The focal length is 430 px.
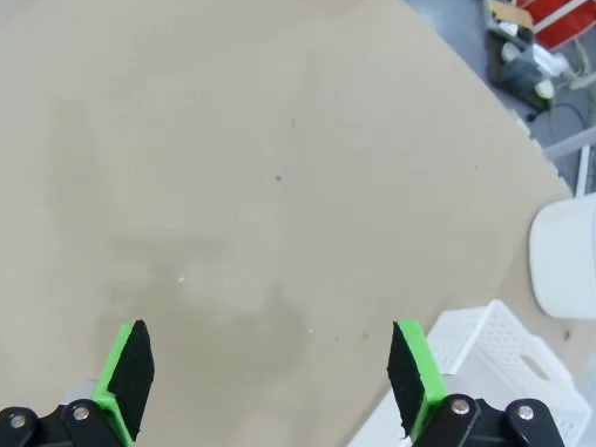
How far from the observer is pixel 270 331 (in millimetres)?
331

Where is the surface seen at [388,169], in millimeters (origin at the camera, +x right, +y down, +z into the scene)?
(83, -49, 380)

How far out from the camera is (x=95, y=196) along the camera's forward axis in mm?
302

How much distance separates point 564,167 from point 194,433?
196.4cm

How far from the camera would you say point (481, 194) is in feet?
1.345

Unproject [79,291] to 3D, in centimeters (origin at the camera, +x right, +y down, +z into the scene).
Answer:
(-16.4, 5.2, 29.0)

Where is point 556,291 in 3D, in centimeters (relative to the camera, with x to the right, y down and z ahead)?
(27.0, 7.2, 38.6)

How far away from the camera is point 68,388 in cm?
27.7

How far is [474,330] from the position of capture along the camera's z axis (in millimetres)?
304

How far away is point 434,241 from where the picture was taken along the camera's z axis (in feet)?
1.266

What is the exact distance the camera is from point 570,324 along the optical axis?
435 millimetres

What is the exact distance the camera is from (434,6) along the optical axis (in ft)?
5.181

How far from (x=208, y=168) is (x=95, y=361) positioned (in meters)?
0.176

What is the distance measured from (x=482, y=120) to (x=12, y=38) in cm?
47.3

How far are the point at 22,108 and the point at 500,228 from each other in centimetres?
46.4

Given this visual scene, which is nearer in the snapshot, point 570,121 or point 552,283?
point 552,283

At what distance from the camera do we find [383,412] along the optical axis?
33.4 centimetres

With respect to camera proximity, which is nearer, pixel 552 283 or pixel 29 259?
pixel 29 259

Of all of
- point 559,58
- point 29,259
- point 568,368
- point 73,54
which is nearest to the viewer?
point 29,259

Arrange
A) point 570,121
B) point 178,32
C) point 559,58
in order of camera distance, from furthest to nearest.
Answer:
point 570,121 → point 559,58 → point 178,32

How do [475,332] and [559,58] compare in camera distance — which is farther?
[559,58]

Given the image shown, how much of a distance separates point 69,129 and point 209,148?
0.380ft

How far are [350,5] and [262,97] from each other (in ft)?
0.485
